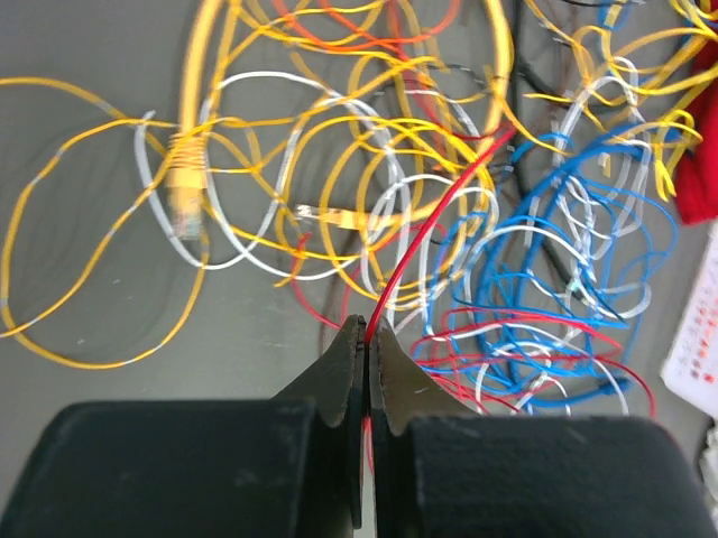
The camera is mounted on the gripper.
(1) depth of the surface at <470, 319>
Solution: The surface at <470, 319> sits about 295 millimetres away.
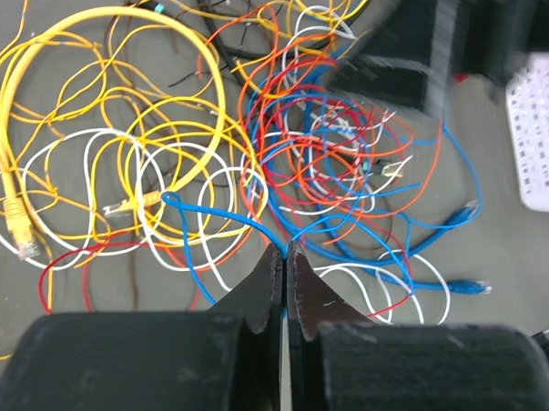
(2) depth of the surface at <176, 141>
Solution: The surface at <176, 141> sits about 299 millimetres away.
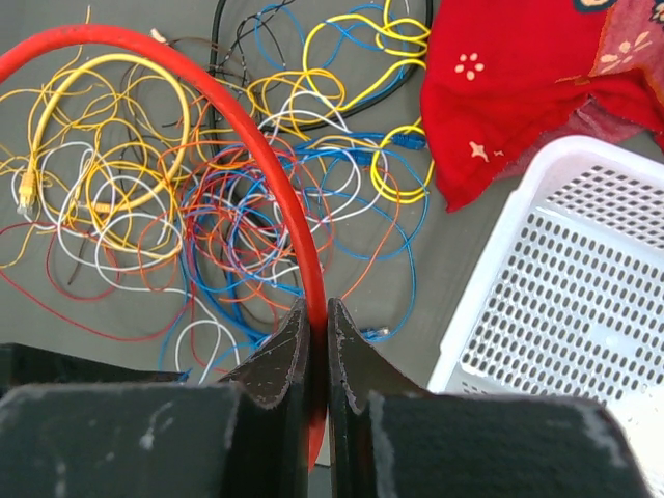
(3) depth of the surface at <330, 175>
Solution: The surface at <330, 175> sits about 425 millimetres away.
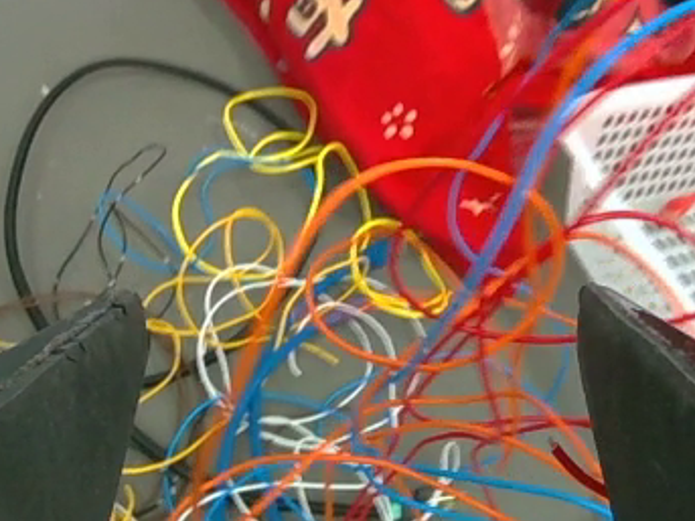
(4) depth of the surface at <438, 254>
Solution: The surface at <438, 254> sits about 539 millimetres away.
